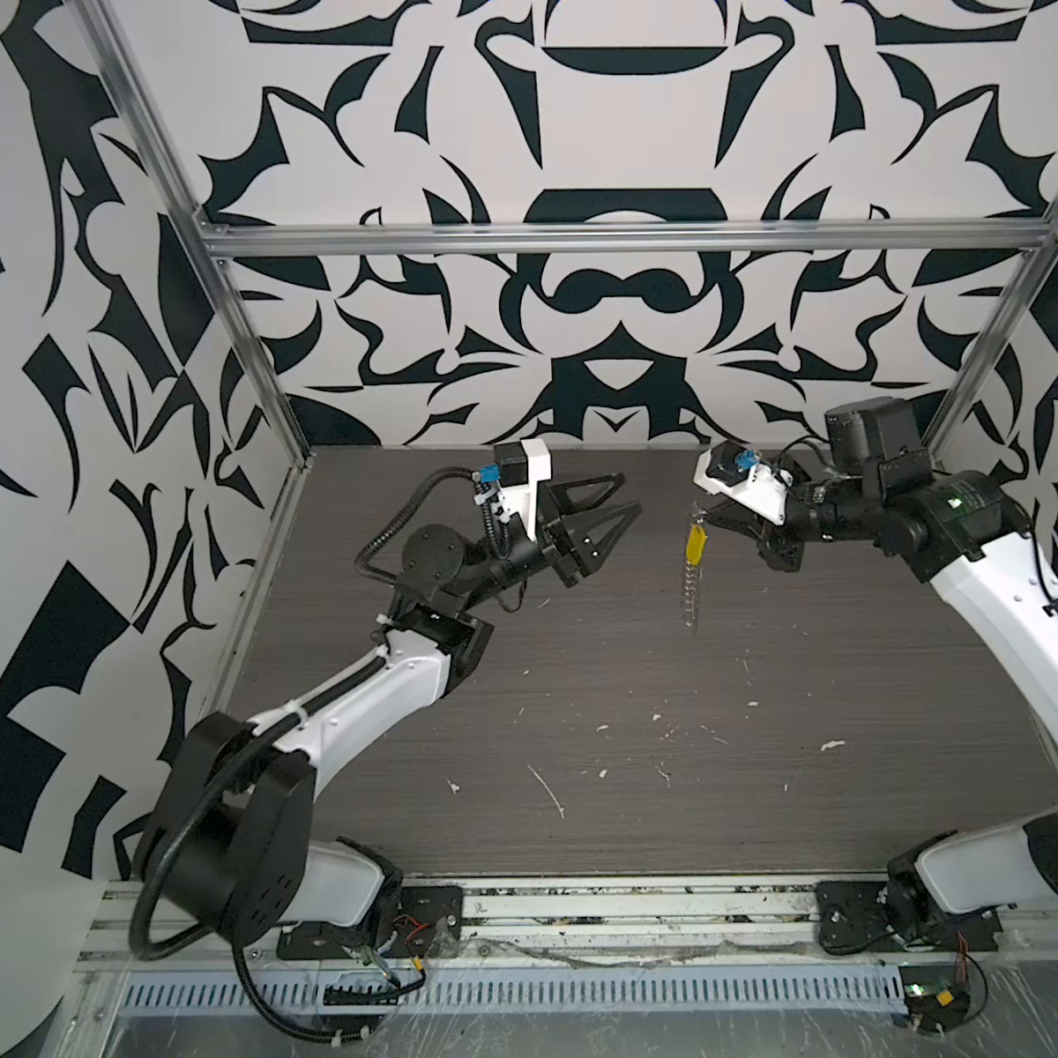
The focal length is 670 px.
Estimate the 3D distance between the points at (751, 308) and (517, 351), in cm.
38.8
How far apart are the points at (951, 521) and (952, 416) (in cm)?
82.2
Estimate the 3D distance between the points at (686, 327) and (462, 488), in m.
0.626
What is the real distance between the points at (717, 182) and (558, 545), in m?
0.590
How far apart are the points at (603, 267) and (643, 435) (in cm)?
33.9
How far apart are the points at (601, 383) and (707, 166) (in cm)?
39.1
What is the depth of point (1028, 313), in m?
1.022
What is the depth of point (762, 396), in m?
1.199
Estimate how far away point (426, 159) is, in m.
0.876
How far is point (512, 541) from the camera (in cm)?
63.9
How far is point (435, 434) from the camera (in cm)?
124.5
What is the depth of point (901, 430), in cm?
53.5
